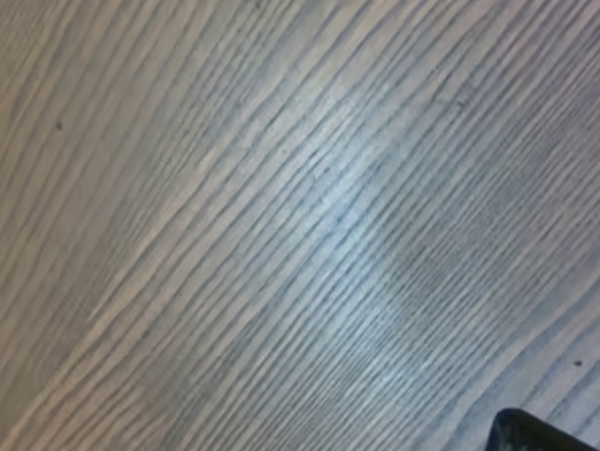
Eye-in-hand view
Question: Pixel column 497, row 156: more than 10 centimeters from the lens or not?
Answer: Yes.

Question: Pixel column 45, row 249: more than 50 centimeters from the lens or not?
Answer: No.

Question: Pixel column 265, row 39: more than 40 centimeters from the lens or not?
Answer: No.

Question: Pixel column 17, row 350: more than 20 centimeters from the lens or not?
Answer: Yes.

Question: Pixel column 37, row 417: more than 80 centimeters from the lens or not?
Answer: No.

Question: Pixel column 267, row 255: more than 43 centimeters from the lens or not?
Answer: No.

